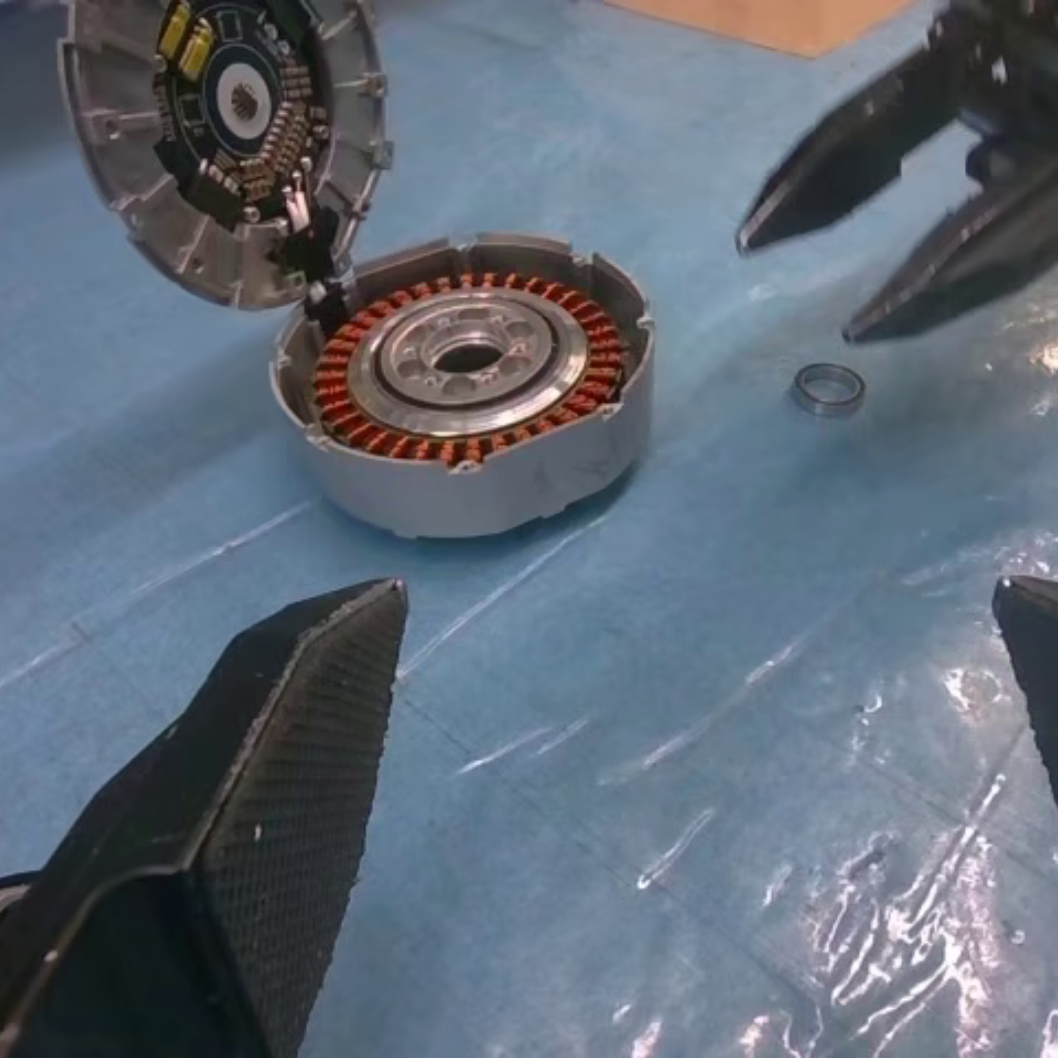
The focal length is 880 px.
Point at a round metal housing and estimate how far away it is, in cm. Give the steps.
Pixel: (479, 402)
Edges: (305, 440), (650, 325)
Apparent size = √((650 - 305)² + (440 - 325)²) = 364 px
Actual size ≈ 8.6 cm
Depth = focal length × actual size / apparent size = 880 × 8.6 / 364 = 20.8 cm
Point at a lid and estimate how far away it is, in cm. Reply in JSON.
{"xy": [214, 109], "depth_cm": 19.6}
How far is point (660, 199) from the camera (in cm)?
30.1
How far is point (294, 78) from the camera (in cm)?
21.1
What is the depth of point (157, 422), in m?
0.234
